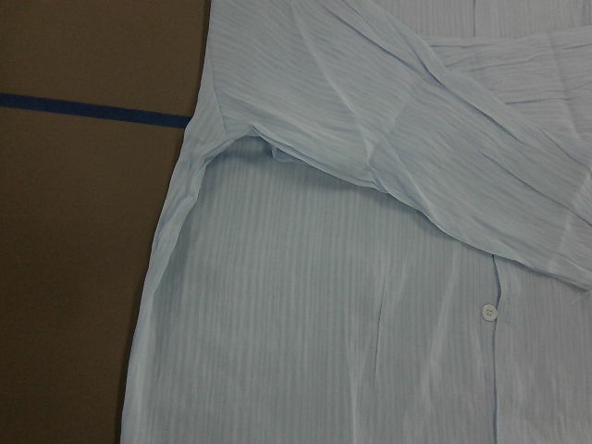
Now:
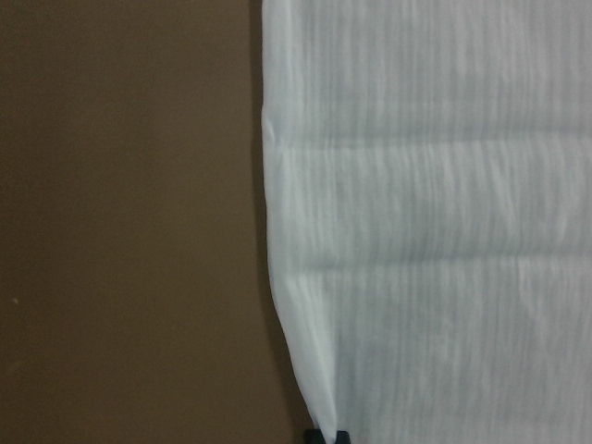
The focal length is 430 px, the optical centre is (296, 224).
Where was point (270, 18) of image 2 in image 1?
[129, 410]
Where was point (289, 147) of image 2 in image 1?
out of view
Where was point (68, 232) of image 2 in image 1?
out of view
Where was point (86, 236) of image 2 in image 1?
out of view
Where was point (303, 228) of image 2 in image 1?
out of view
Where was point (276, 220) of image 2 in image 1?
out of view
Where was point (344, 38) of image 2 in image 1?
[171, 421]
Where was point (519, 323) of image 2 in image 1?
out of view
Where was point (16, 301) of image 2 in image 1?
out of view
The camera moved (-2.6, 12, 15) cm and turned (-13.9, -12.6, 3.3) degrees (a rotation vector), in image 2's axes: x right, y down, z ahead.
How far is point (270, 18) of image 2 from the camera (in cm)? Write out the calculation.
In image 1: (129, 410)
Lens distortion: small
Without the rotation = (129, 410) rotated by (13.9, 12.6, -3.3) degrees = (245, 295)
Disparity in y = 295 - 18 = 277 px
Pixels from centre = 295 - 224 = 71 px
Depth = (focal length * move down - pixels from centre * move ahead) / disparity = (430 * 12 - 71 * 15) / 277 = (5160 - 1065) / 277 = 4095 / 277 = 14.8 cm
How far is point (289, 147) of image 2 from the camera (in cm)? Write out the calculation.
In image 1: out of view, so can't triangulate
Depth ~ 14.9 cm
